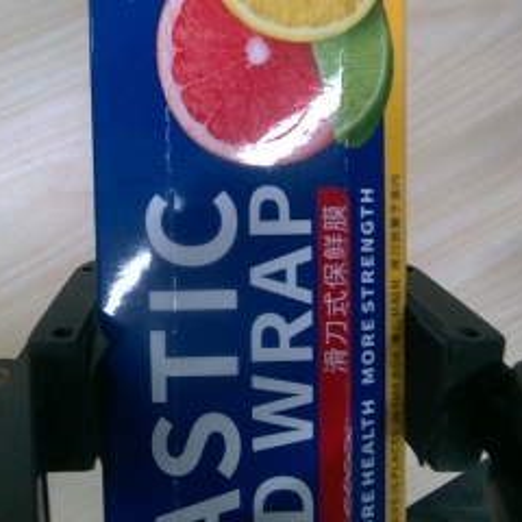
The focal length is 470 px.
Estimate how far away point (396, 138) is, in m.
0.083
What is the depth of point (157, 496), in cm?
8.1
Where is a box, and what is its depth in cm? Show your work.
Position in the image: (251, 266)
Endpoints: (98, 261), (402, 258)
Apparent size = √((402 − 98)² + (261 − 258)²) = 304 px
True size ≈ 5.3 cm
Depth = focal length × true size / apparent size = 470 × 5.3 / 304 = 8.2 cm
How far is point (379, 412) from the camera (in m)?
0.083
